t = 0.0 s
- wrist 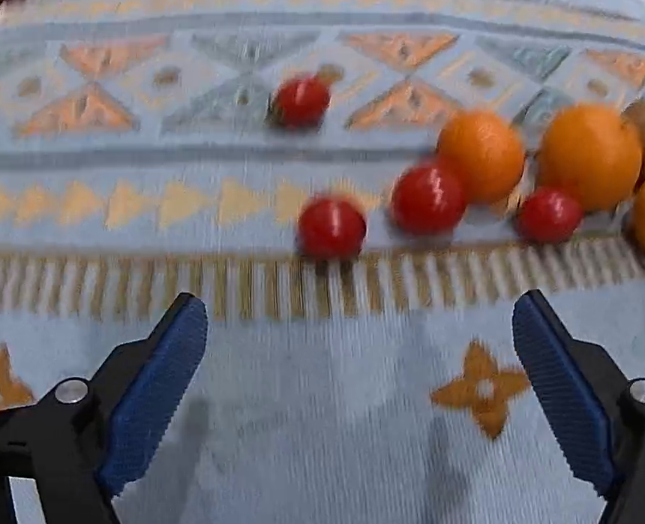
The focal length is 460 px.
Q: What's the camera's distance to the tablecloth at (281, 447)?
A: 0.161 m
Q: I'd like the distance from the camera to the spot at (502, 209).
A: 0.223 m
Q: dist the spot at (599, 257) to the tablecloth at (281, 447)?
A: 0.179 m
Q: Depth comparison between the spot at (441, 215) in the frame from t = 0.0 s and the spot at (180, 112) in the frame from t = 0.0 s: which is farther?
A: the spot at (180, 112) in the frame from t = 0.0 s
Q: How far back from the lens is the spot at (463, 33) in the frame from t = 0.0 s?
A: 0.299 m
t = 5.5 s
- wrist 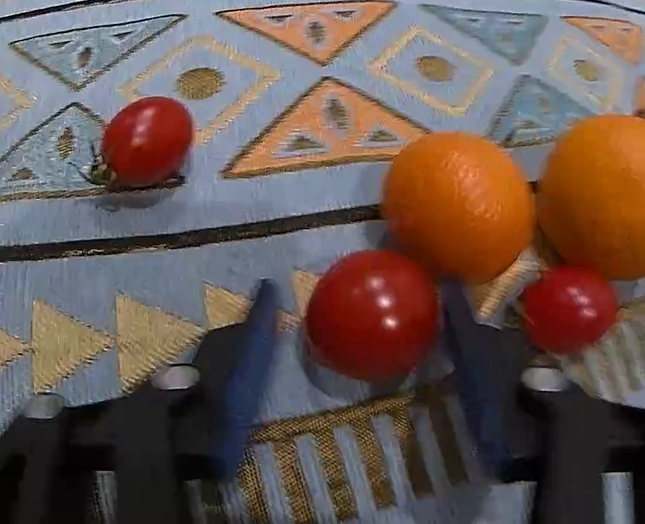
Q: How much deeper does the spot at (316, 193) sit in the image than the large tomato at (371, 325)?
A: 0.047 m
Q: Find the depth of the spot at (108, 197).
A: 0.138 m
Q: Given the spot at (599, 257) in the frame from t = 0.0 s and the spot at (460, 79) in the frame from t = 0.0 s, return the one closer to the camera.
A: the spot at (599, 257) in the frame from t = 0.0 s
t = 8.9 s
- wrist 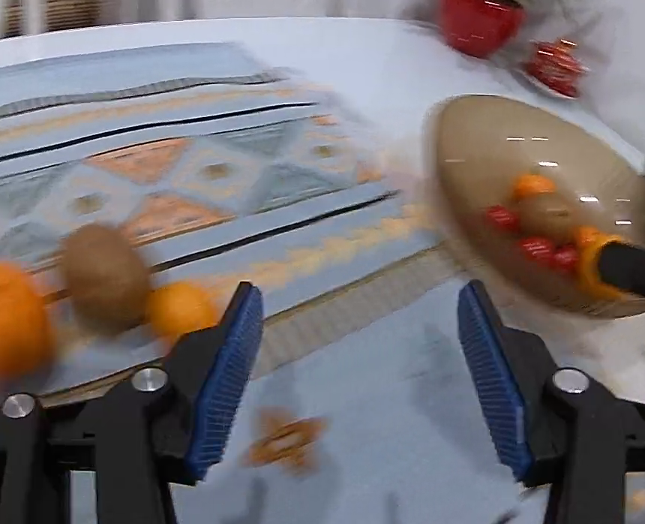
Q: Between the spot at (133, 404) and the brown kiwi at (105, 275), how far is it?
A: 0.154 m
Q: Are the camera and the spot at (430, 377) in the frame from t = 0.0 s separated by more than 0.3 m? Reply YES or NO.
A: NO
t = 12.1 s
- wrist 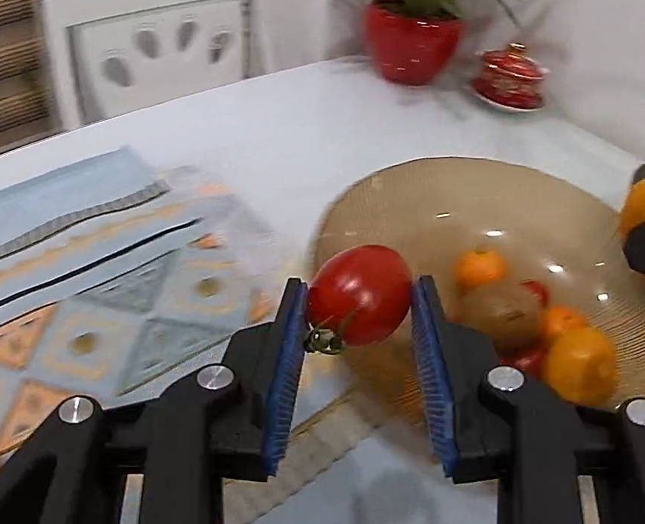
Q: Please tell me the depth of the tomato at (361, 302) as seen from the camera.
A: 0.108 m
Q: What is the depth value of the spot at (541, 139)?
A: 0.575 m
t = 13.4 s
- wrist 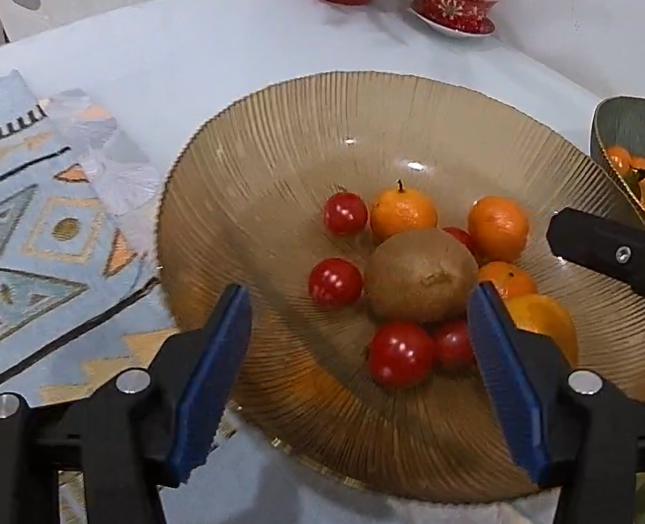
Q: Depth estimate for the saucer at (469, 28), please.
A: 0.513 m
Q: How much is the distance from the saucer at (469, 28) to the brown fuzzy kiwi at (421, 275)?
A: 0.443 m
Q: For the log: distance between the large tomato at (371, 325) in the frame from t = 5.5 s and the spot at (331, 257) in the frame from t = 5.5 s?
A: 0.042 m
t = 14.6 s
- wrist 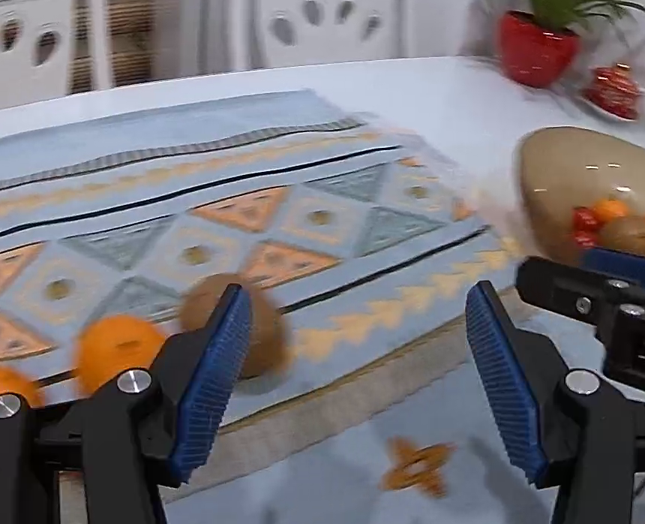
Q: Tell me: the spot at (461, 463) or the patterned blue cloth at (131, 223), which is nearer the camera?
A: the spot at (461, 463)
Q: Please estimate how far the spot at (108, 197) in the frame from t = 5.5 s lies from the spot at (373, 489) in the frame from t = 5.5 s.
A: 0.117 m
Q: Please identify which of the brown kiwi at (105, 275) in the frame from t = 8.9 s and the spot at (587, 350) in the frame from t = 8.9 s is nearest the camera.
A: the brown kiwi at (105, 275) in the frame from t = 8.9 s
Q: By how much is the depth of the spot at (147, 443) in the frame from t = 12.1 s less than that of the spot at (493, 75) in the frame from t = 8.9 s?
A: 0.613 m
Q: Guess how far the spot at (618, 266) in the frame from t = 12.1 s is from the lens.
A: 0.326 m
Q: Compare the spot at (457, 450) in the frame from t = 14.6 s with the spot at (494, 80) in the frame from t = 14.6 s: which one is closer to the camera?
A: the spot at (457, 450) in the frame from t = 14.6 s
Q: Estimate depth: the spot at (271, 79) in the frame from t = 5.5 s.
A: 0.169 m
